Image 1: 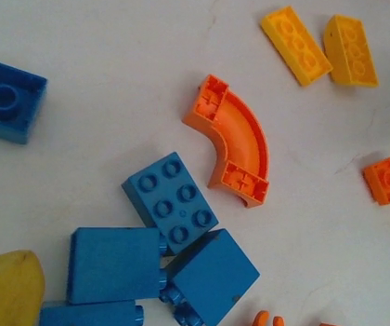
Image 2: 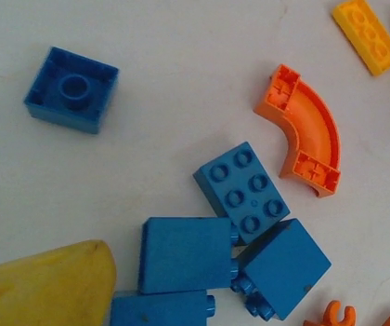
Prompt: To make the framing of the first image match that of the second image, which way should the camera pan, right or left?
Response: Left

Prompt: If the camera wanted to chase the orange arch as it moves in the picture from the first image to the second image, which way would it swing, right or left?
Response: Right

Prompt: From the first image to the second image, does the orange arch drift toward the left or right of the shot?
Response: Right

